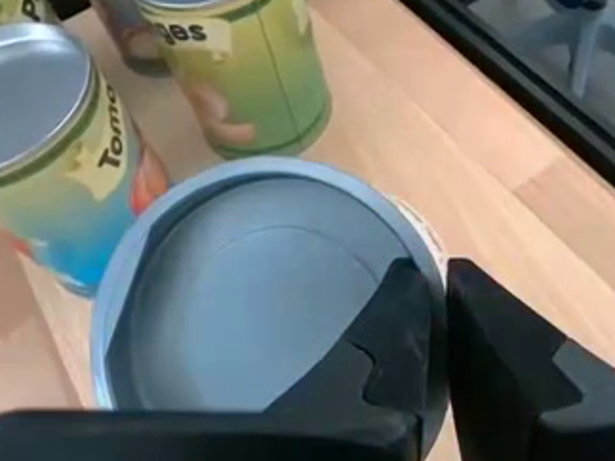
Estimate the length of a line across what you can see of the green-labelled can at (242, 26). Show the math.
Real span ≈ 5.9 cm
Opposite edges: (163, 45), (308, 12)
Span in the image = √((308 − 163)² + (45 − 12)²) = 149 px
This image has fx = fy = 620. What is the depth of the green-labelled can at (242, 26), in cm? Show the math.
Depth = focal length × real span / span in the image = 620 × 5.9 / 149 = 24.6 cm
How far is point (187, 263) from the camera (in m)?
0.122
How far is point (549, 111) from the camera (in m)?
0.354
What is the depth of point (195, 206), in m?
0.119
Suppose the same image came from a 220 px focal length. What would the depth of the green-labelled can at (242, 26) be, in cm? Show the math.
Depth = focal length × real span / span in the image = 220 × 5.9 / 149 = 8.7 cm
